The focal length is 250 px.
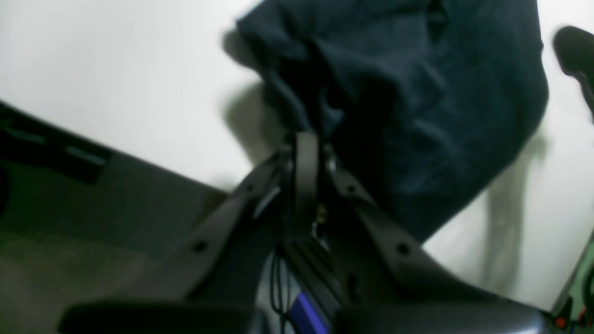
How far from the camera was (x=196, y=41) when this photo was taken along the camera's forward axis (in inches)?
5.23

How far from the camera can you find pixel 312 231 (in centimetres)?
10.9

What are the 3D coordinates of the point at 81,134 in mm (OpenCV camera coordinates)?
(-109, -17, 123)

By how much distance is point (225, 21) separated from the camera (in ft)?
0.446

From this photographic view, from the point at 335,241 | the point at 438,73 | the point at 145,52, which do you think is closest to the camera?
the point at 335,241

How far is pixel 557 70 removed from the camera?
0.282m

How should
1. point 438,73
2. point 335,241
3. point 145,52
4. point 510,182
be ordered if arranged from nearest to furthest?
point 335,241
point 145,52
point 438,73
point 510,182

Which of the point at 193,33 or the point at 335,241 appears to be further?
the point at 193,33

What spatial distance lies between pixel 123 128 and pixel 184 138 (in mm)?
29

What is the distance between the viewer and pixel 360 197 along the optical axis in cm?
8.4

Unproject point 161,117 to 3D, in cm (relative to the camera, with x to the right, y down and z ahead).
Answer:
(-7.5, -2.8, 13.4)

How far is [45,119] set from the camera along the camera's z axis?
0.116 meters

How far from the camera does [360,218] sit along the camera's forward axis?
0.073m

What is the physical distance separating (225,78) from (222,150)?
41 millimetres

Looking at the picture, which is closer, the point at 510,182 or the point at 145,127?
the point at 145,127

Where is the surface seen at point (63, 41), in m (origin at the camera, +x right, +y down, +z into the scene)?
(-0.109, -0.059, 0.113)

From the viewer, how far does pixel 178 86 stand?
134 millimetres

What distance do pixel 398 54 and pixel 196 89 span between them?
0.138 meters

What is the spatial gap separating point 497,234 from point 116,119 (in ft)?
1.290

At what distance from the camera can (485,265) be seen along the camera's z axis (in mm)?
313

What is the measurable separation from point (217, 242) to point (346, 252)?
0.041m

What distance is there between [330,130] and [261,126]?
4.4 centimetres

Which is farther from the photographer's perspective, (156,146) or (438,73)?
(438,73)
